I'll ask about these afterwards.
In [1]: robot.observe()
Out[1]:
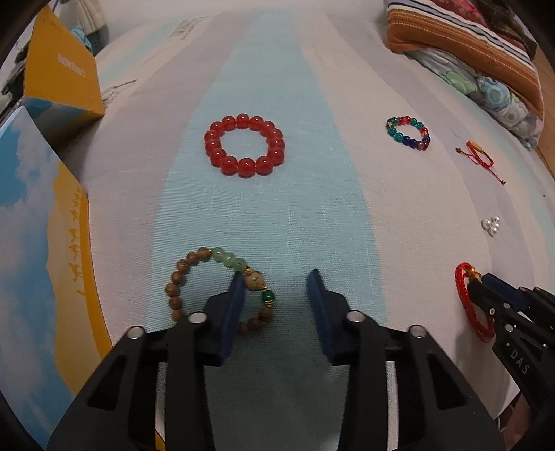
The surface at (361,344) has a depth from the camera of 62 millimeters.
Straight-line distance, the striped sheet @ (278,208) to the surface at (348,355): 101 millimeters.
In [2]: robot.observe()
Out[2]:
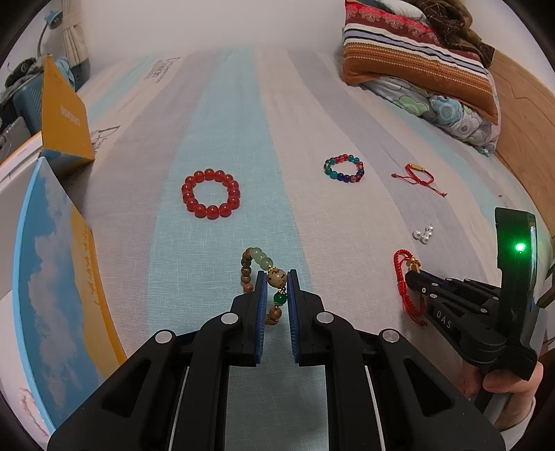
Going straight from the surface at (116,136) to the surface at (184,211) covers 290 millimeters.
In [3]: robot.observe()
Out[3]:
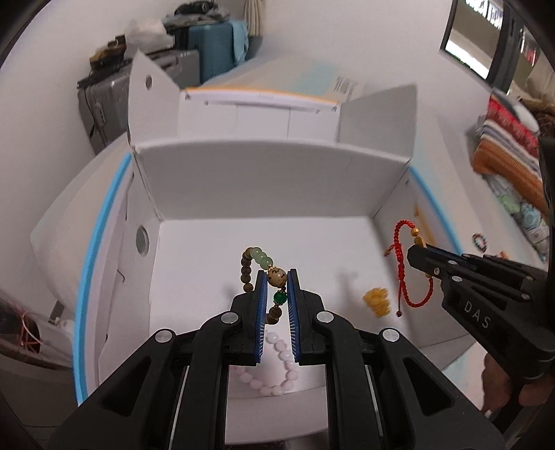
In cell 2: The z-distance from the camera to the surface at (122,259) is 174 millimeters.
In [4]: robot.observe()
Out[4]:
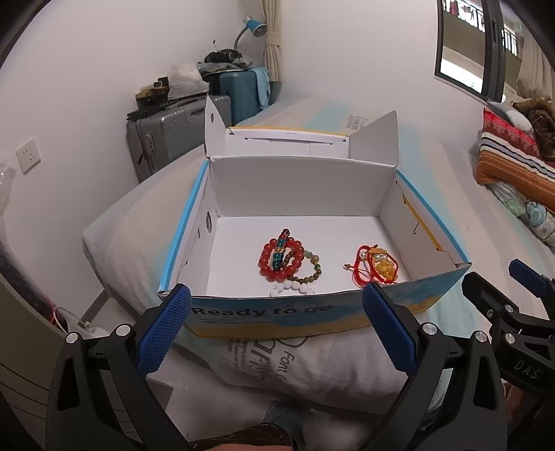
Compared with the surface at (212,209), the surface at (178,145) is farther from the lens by 334 millimeters.
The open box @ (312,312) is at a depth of 183 millimeters.
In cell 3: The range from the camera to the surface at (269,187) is 246 millimeters.
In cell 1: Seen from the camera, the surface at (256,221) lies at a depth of 137 millimeters.
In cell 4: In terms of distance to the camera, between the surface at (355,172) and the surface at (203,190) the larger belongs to the surface at (355,172).
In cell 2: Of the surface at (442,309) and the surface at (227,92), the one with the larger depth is the surface at (227,92).
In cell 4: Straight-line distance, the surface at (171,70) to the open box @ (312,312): 942 millimeters.
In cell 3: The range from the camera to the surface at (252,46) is 895 millimeters.
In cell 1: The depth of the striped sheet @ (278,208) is 142 millimeters.
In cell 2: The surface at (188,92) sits 446 millimeters from the camera.
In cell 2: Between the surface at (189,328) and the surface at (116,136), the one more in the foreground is the surface at (189,328).
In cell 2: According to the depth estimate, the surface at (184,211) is 217 millimeters from the camera.
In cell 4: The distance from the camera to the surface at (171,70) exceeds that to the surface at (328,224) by 218 millimeters.
